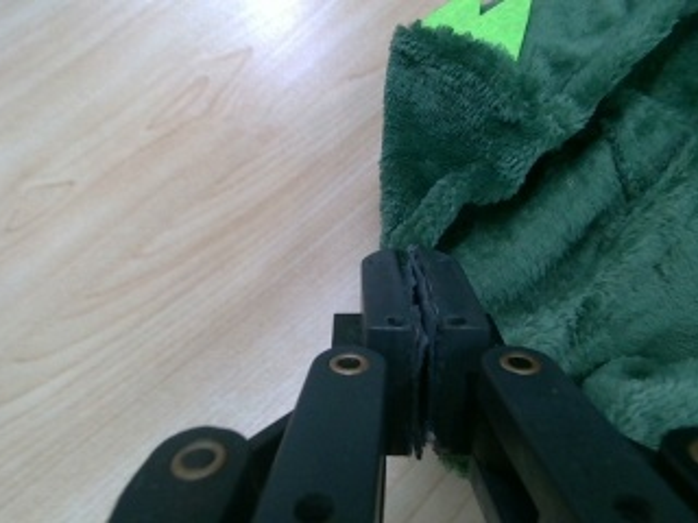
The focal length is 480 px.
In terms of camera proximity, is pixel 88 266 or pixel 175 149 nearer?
pixel 88 266

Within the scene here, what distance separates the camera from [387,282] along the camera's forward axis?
8.8 centimetres

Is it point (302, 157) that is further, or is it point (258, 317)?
point (302, 157)

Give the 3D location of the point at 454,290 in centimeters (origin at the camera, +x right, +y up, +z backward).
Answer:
(1.9, -0.5, -8.4)

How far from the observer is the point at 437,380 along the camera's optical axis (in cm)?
7.8

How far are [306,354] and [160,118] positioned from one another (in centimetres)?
12.7

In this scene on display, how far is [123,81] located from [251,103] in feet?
0.21

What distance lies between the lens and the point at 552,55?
4.01 inches

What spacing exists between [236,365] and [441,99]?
10.7 cm

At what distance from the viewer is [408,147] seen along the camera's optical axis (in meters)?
0.11

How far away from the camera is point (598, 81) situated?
0.10 m

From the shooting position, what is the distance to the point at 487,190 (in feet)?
0.34

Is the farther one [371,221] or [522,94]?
[371,221]

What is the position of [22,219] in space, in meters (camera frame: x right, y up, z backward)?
(-0.132, 0.017, -0.192)

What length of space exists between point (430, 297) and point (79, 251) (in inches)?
6.13

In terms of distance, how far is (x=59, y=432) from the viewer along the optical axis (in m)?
0.15

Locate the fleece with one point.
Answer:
(638, 219)

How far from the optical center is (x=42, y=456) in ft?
0.50
